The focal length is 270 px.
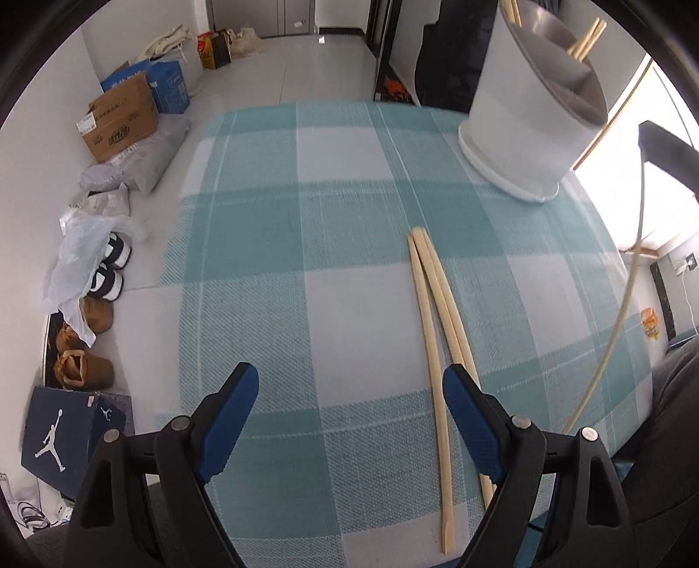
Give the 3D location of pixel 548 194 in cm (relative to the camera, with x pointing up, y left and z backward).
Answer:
(9.2, -17.6, -17.6)

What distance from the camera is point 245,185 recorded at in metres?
0.16

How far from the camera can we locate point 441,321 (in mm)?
142

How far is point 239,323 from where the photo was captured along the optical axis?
5.06 inches

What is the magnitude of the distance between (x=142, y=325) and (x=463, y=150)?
2.298 feet

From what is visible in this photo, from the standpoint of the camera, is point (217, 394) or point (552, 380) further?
point (552, 380)

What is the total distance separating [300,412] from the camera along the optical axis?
116 mm

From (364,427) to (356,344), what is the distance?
41 millimetres

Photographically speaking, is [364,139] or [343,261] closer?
[343,261]

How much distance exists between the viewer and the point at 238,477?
99mm

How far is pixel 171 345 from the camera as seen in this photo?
118mm

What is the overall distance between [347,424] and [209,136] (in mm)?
242

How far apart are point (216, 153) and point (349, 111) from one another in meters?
0.13

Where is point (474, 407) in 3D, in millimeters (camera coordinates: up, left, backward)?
(-37, -42, -79)

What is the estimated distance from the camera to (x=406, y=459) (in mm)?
112

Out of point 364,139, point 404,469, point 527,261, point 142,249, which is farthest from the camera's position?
point 142,249

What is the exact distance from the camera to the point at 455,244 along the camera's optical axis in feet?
0.54

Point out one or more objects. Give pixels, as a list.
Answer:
- held chopstick (629, 280)
